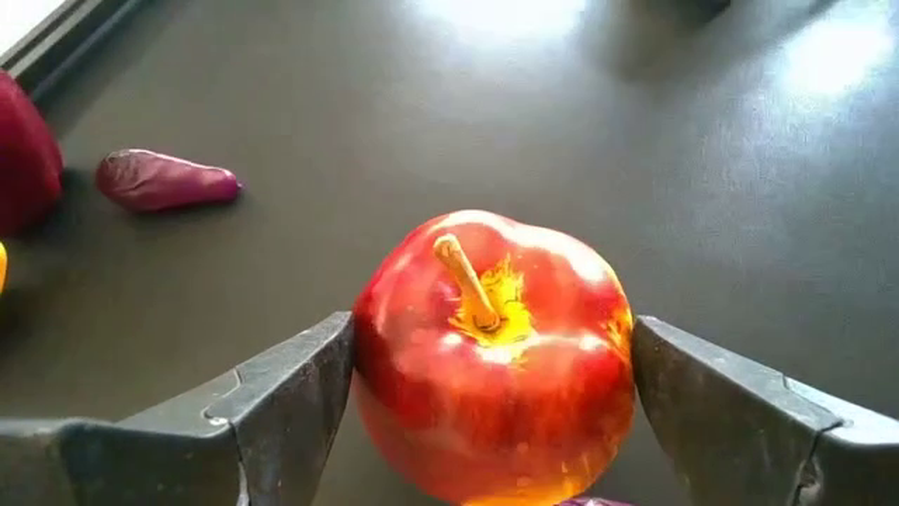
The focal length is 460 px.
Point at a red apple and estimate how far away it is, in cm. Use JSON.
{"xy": [492, 353], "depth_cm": 9.2}
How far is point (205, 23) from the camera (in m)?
0.266
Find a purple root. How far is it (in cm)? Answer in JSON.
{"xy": [166, 180], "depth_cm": 19.6}
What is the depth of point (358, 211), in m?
0.208
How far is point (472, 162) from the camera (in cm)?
21.9
